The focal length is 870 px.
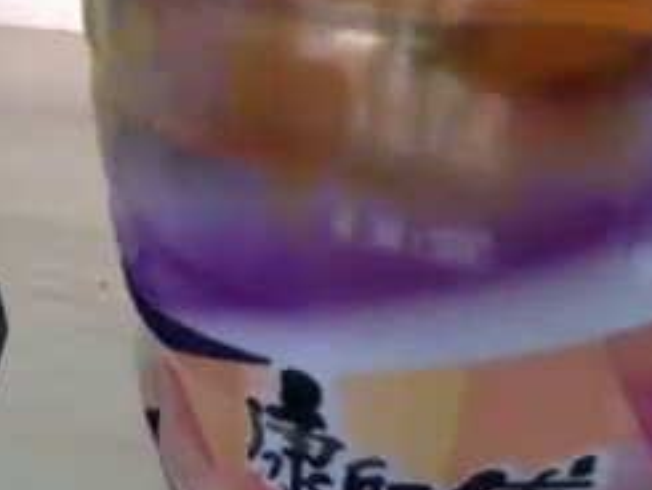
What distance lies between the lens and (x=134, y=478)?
0.770 feet

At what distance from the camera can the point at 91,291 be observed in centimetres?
31.2

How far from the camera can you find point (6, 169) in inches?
15.55

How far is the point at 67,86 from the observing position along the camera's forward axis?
0.48m

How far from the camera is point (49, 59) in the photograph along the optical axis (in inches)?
20.29

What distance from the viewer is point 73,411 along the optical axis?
0.843 ft
